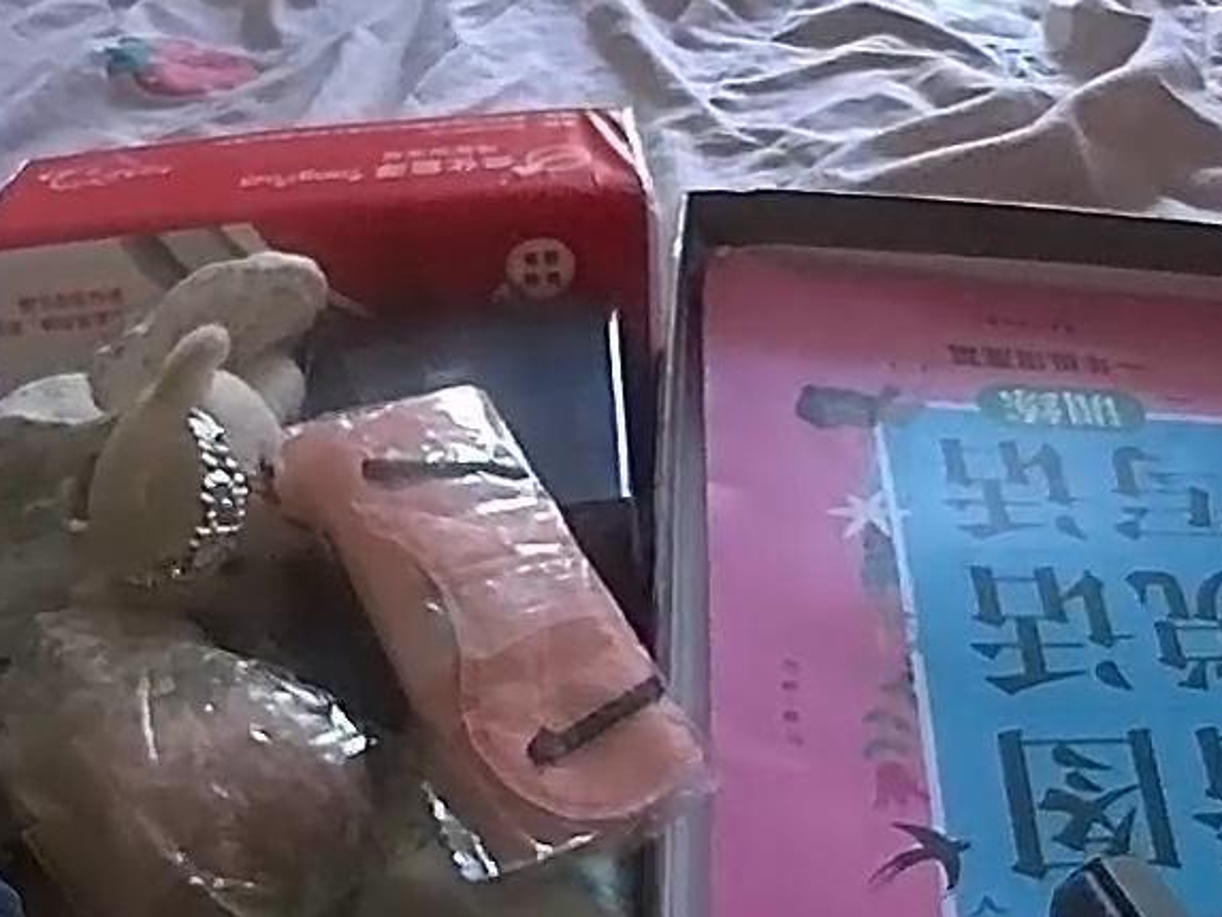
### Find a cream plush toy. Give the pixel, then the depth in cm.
(x=169, y=444), 23.2 cm

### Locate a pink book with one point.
(x=1086, y=702)

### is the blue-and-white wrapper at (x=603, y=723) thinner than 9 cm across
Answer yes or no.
no blue-and-white wrapper visible

